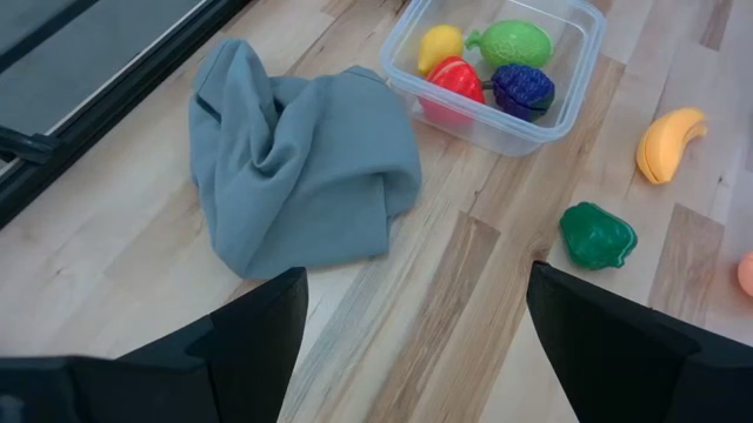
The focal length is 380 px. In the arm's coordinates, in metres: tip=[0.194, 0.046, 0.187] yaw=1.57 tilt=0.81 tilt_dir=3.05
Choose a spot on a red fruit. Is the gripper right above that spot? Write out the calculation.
Red fruit: at (453, 75)
Going straight down, the gripper lands at: (370, 357)
Gap right in the picture ≈ 0.067 m
Gap up in the picture ≈ 0.227 m
Picture right, in the arm's axes = (cos(yaw), sin(yaw)) = (cos(1.57), sin(1.57)) = (0.001, 1.000)
Picture up, in the arm's axes = (-sin(yaw), cos(yaw)) = (-1.000, 0.001)
Move = gap right * picture right + gap up * picture up = 0.067 * (0.001, 1.000) + 0.227 * (-1.000, 0.001) = (-0.227, 0.067) m
Goal = tip + move = (0.194, 0.046) + (-0.227, 0.067) = (-0.033, 0.113) m
Length of the move = sqrt((-0.227)^2 + 0.067^2) = 0.237 m
Lined up (within 0.02 m)? 0.237 >= 0.02, so no
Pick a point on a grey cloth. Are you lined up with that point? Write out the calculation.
Grey cloth: at (307, 168)
Going straight down, the gripper lands at: (370, 357)
Gap right in the picture ≈ -0.052 m
Gap up in the picture ≈ 0.131 m
Picture right, in the arm's axes = (cos(yaw), sin(yaw)) = (cos(1.57), sin(1.57)) = (0.001, 1.000)
Picture up, in the arm's axes = (-sin(yaw), cos(yaw)) = (-1.000, 0.001)
Move = gap right * picture right + gap up * picture up = -0.052 * (0.001, 1.000) + 0.131 * (-1.000, 0.001) = (-0.131, -0.052) m
Goal = tip + move = (0.194, 0.046) + (-0.131, -0.052) = (0.063, -0.006) m
Length of the move = sqrt((-0.131)^2 + (-0.052)^2) = 0.141 m
Lined up (within 0.02 m)? 0.141 >= 0.02, so no
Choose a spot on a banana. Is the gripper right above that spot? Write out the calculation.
Banana: at (678, 127)
Going straight down, the gripper lands at: (370, 357)
Gap right in the picture ≈ 0.284 m
Gap up in the picture ≈ 0.199 m
Picture right, in the arm's axes = (cos(yaw), sin(yaw)) = (cos(1.57), sin(1.57)) = (0.001, 1.000)
Picture up, in the arm's axes = (-sin(yaw), cos(yaw)) = (-1.000, 0.001)
Move = gap right * picture right + gap up * picture up = 0.284 * (0.001, 1.000) + 0.199 * (-1.000, 0.001) = (-0.199, 0.284) m
Goal = tip + move = (0.194, 0.046) + (-0.199, 0.284) = (-0.005, 0.330) m
Length of the move = sqrt((-0.199)^2 + 0.284^2) = 0.347 m
Lined up (within 0.02 m)? 0.347 >= 0.02, so no
